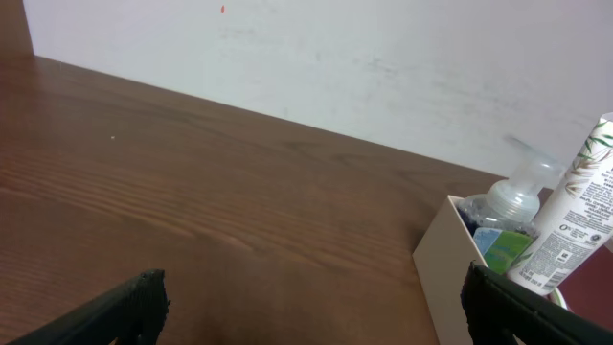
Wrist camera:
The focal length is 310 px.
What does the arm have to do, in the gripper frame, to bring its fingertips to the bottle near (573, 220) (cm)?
24.6 centimeters right; 9.3 centimeters down; 16.7 centimeters forward
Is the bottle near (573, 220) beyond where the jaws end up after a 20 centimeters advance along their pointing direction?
nope
